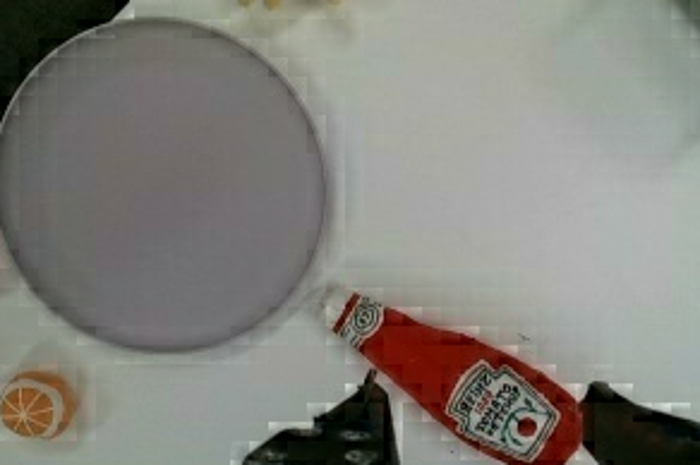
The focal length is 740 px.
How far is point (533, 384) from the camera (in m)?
0.513
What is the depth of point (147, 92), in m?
0.543
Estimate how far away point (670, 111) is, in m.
0.573
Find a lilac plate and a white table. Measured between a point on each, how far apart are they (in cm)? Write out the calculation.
Lilac plate: at (161, 180), depth ≈ 54.6 cm
White table: at (547, 180), depth ≈ 56.8 cm
Difference in the image plane ≈ 29.1 cm
Depth difference = 56.8 − 54.6 = 2.2 cm
Distance = √(difference in the image plane² + depth difference²) = √(29.1² + 2.2²) = 29.2 cm
